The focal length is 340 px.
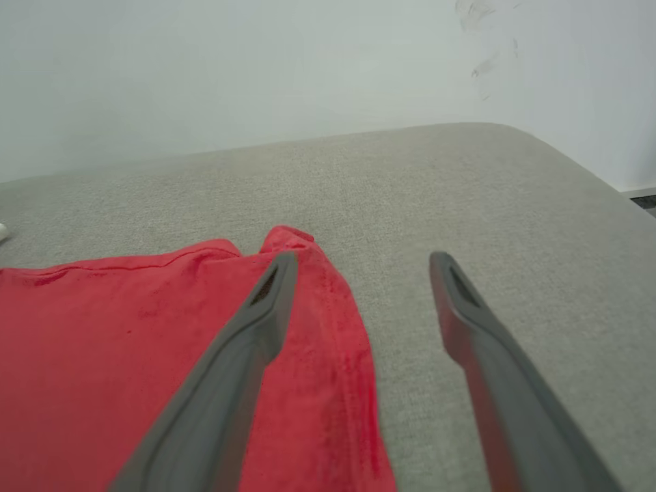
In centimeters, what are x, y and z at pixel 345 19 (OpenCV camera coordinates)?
(2.6, -34.5, 49.9)

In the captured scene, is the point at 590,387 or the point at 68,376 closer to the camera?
the point at 590,387

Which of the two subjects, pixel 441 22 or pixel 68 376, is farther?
pixel 441 22

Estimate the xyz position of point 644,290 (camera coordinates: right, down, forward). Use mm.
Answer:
(197, 28, 189)

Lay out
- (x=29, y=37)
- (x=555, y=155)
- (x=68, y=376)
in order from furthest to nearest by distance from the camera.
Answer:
(x=29, y=37)
(x=555, y=155)
(x=68, y=376)

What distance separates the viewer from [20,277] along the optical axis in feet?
0.78

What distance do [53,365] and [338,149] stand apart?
306 mm

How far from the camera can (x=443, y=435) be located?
5.73 inches

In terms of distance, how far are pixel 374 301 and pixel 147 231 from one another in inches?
7.55

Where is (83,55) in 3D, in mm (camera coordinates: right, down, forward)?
(-362, -283, 508)

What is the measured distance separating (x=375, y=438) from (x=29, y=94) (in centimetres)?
69.8

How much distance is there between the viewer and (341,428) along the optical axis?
0.488 ft

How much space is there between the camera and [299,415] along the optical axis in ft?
0.51

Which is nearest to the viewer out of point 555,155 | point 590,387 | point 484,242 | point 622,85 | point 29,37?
point 590,387

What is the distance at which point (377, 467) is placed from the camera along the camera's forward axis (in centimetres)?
13.7

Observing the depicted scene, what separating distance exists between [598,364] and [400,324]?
0.340 ft

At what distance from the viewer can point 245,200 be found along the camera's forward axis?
0.987 ft

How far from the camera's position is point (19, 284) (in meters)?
0.24

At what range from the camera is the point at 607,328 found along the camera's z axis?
17.2cm

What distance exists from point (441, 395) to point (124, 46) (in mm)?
616

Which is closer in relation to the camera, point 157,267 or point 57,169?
point 157,267

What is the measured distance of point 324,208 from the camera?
0.28 meters

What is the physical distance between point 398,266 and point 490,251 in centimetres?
6.7
